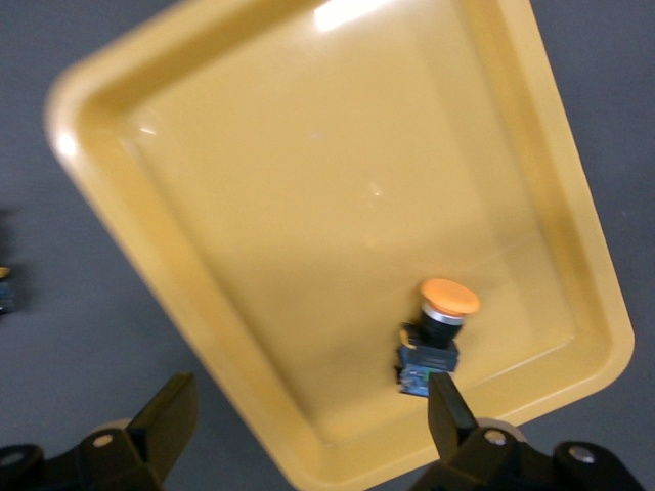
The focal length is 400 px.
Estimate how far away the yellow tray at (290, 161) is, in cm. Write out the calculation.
Real size ≈ 26.4 cm
Opposite edges: (157, 295), (566, 123)
Size in pixels = √((566 − 157)² + (295 − 123)²) = 444 px
Distance = focal length × real size ÷ size in pixels = 400 × 26.4 ÷ 444 = 23.8 cm
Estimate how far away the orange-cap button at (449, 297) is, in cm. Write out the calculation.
Real size ≈ 3.9 cm
Opposite edges: (420, 286), (478, 309)
Size in pixels = √((478 − 420)² + (309 − 286)²) = 62 px
Distance = focal length × real size ÷ size in pixels = 400 × 3.9 ÷ 62 = 25.2 cm
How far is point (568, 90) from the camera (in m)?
0.245
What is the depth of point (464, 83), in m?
0.240
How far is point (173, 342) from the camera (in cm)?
29.0
